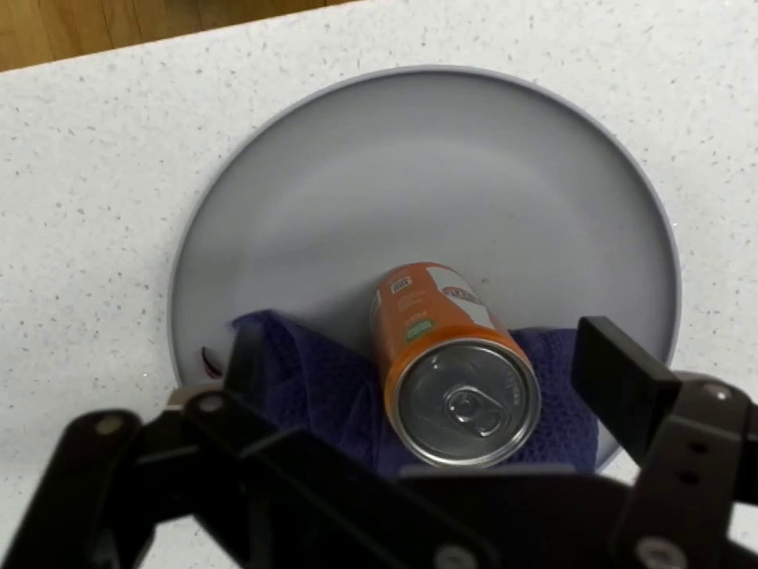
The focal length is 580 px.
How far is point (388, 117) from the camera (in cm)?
28.0
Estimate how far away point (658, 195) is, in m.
0.29
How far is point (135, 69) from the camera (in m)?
0.28
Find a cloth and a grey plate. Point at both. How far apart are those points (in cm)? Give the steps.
Cloth: pixel (318, 390), depth: about 29.2 cm
Grey plate: pixel (441, 164), depth: about 28.9 cm
Difference across the image: about 12.9 cm
Depth difference = 29.2 - 28.9 = 0.3 cm
Distance = sqrt(difference across the image^2 + depth difference^2) = sqrt(12.9^2 + 0.3^2) = 12.9 cm
